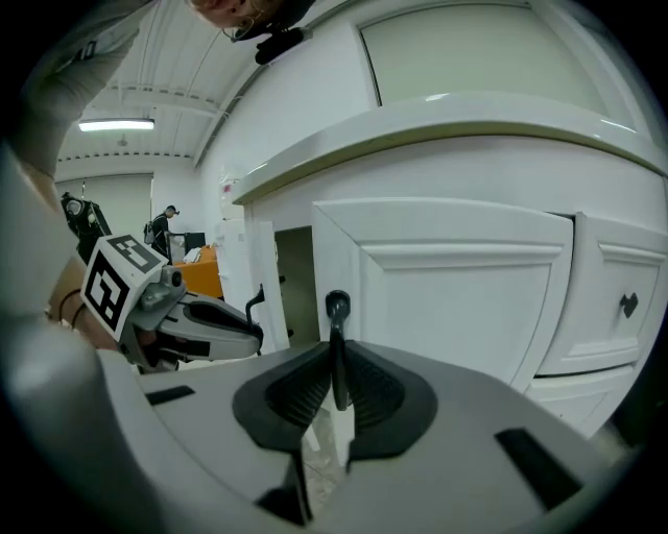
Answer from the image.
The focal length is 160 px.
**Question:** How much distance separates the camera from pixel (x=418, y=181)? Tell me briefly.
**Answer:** From the lens, pixel (x=418, y=181) is about 6.4in away.

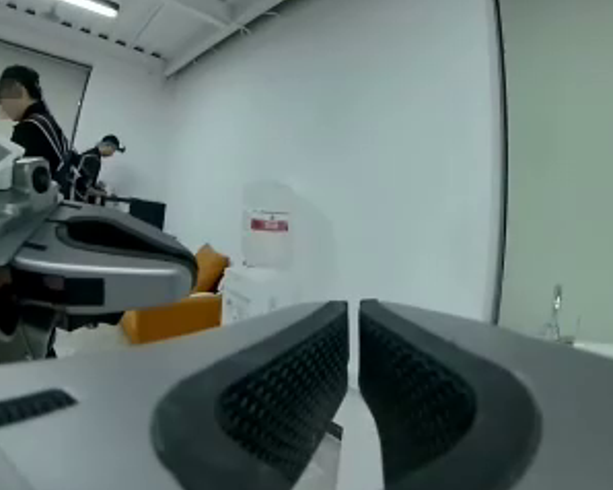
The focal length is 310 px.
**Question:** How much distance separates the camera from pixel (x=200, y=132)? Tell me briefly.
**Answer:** From the lens, pixel (x=200, y=132) is about 109.4in away.

